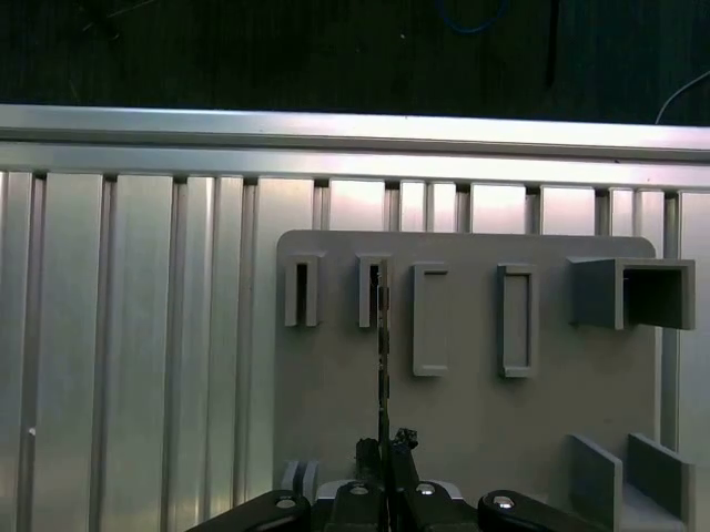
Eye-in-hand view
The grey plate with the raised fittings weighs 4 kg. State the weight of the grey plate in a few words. 4 kg
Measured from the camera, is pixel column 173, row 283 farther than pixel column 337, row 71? No.
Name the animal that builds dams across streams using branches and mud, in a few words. the beaver
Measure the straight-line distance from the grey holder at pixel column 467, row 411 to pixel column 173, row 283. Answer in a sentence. A straight line from the grey holder at pixel column 467, row 411 to pixel column 173, row 283 would be 17.6 centimetres long.
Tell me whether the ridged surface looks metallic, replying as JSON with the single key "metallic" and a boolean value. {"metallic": true}
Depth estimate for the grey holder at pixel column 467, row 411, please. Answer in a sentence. Seen from the camera, the grey holder at pixel column 467, row 411 lies at a depth of 23.7 centimetres.
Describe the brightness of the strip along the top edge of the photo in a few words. very dark
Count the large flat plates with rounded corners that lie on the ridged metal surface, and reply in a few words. one plate
